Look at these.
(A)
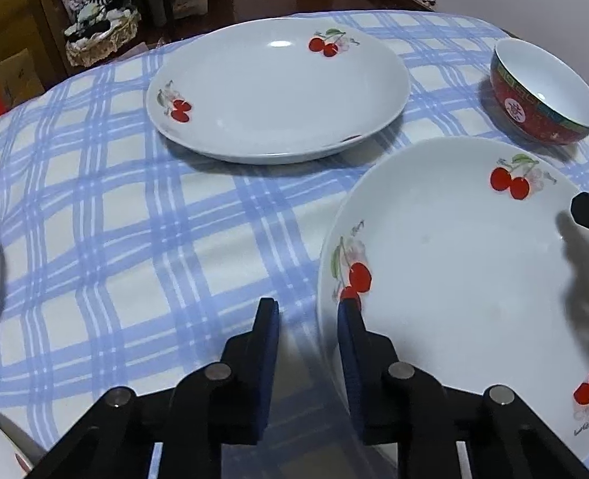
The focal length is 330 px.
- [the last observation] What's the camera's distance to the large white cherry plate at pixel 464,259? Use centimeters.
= 16.0
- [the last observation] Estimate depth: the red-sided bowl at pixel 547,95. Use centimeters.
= 21.5
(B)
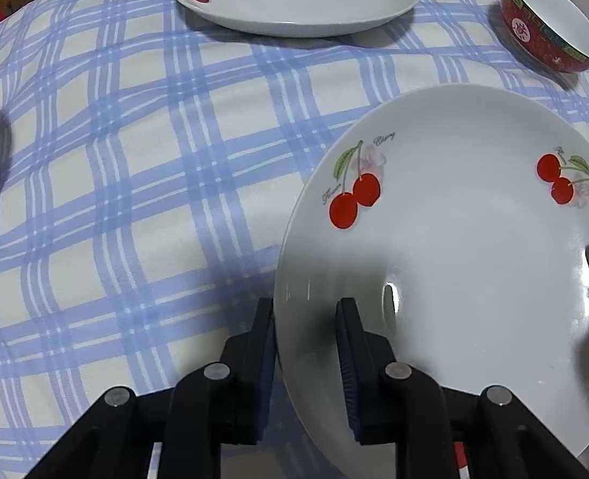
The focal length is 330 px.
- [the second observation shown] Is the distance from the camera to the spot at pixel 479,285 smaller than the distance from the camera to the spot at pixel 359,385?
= No
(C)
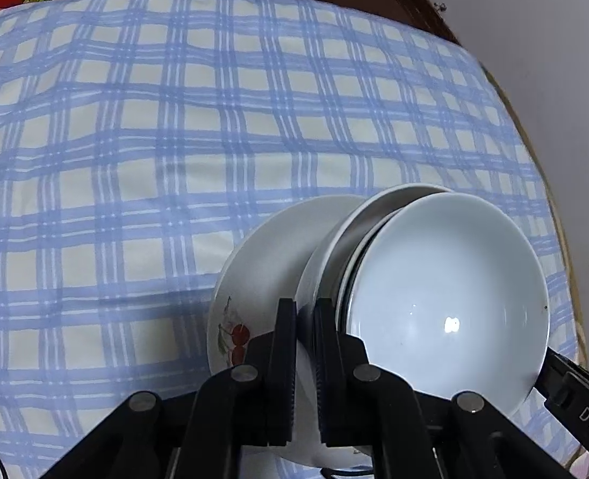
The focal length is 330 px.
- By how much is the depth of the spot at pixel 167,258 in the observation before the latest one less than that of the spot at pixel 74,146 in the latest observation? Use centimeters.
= 6.8
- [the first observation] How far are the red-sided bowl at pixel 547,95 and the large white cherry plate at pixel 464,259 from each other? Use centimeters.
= 20.6
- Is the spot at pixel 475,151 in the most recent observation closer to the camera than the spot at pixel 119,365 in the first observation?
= No
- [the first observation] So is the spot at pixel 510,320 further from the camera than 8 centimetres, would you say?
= Yes
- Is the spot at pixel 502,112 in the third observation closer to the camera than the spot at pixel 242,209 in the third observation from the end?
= No
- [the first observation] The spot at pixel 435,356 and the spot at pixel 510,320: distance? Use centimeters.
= 4.9
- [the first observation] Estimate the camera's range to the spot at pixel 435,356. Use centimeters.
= 13.6
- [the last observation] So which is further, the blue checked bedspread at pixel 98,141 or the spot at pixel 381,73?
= spot at pixel 381,73
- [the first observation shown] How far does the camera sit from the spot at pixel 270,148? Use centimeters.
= 20.4
